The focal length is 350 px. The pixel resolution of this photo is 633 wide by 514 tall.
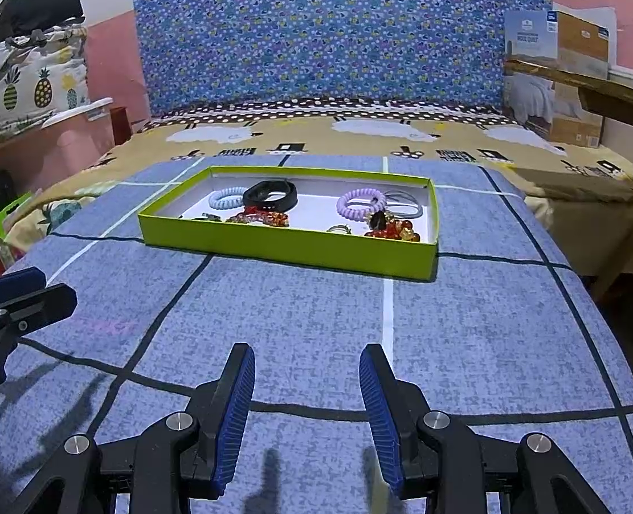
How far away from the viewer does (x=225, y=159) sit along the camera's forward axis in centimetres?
56.0

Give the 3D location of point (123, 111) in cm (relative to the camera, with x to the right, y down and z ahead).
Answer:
(-87.3, -67.2, 133.4)

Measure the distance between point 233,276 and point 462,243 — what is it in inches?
8.24

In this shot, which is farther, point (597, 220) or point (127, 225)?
point (597, 220)

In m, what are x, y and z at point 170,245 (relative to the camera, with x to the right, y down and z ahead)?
(-0.141, -0.012, 0.320)

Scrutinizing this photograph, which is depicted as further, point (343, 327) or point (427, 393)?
point (343, 327)

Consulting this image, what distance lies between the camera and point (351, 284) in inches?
10.44

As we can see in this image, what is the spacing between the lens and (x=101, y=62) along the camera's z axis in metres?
1.312

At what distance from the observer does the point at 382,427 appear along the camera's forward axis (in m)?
0.084

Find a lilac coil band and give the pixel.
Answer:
(360,203)

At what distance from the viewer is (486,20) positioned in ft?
3.799

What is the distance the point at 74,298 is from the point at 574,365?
307mm

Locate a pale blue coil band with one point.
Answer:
(225, 199)

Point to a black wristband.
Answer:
[270,195]

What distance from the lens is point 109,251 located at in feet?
1.050

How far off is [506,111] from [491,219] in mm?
1332

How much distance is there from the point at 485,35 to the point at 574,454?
164.6cm

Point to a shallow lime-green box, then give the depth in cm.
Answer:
(285, 249), 28.5 cm

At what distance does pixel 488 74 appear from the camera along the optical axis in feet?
4.252

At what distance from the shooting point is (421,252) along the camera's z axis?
25.5 cm

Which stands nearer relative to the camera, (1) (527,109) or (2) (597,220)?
(2) (597,220)
